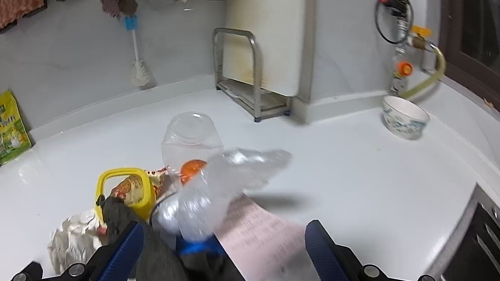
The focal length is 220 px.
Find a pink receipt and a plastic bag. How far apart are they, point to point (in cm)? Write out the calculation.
Pink receipt: at (260, 230), depth ≈ 17.4 cm
Plastic bag: at (219, 190), depth ≈ 15.5 cm
Offset in the image plane ≈ 4.7 cm
Depth offset = 17.4 − 15.5 = 1.9 cm
Distance = √(offset in the image plane² + depth offset²) = √(4.7² + 1.9²) = 5.1 cm
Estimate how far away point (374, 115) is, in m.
0.44
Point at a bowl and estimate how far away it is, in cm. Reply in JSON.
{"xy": [405, 122], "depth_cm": 32.2}
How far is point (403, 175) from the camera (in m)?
0.28
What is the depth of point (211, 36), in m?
0.49
